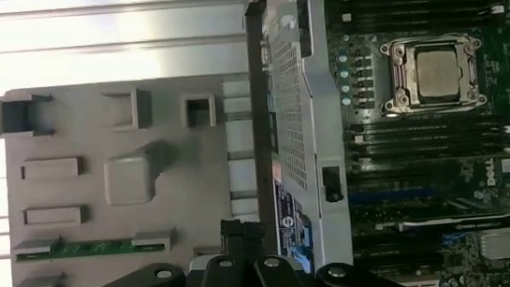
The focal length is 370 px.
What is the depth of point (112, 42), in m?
0.374
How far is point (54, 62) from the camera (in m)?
0.372
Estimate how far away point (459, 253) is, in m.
0.356
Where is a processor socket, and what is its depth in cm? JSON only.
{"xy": [435, 72], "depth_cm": 35.5}
